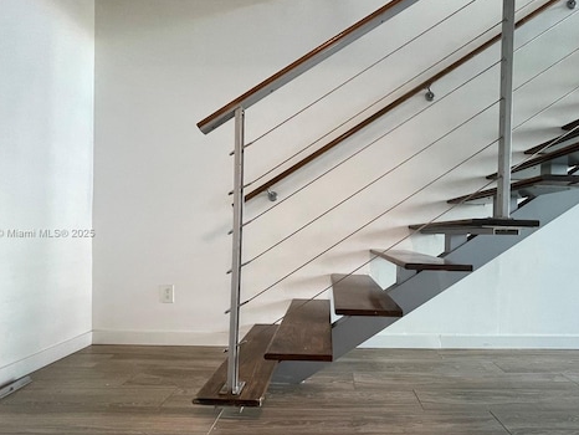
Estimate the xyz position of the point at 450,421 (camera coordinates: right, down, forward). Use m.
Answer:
(0.55, 0.70, 1.52)

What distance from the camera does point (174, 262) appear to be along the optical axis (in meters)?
2.68

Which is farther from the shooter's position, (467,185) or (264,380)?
(467,185)

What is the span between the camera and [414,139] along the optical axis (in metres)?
2.56

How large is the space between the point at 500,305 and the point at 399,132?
1.12m

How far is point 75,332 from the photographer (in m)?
2.57

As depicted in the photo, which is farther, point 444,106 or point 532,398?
point 444,106

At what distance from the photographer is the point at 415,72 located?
2578 mm

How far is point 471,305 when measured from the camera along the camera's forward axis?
8.23 feet

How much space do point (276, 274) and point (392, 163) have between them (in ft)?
2.93

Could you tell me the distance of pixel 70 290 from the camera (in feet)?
8.33

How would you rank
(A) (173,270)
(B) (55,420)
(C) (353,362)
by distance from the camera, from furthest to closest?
(A) (173,270) → (C) (353,362) → (B) (55,420)

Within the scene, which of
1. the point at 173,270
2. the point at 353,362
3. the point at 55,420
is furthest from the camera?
the point at 173,270

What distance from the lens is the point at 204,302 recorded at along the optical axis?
8.70 feet

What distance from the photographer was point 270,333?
2096 millimetres

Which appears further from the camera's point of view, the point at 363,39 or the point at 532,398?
the point at 363,39

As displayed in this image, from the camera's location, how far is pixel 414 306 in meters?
1.76

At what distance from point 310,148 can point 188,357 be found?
1284mm

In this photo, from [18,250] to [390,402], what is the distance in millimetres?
1725

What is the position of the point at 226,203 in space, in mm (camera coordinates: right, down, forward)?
(-347, -78, 2657)

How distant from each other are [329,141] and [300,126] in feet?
0.62

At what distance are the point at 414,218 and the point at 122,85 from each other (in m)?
1.81

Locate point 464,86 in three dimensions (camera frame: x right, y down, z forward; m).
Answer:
(0.98, -0.74, 2.55)
